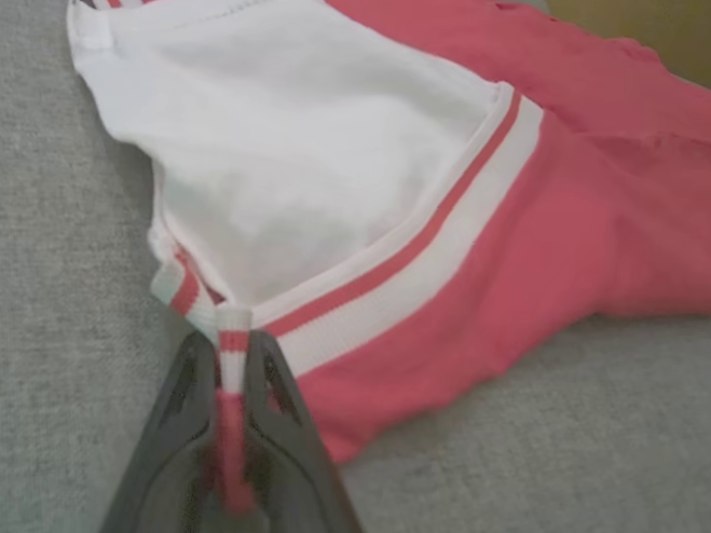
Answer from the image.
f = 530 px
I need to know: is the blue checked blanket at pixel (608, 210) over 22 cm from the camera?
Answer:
Not visible.
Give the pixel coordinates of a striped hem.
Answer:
(231, 352)
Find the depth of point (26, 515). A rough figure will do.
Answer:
7 cm.
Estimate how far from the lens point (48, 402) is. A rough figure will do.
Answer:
8 cm.
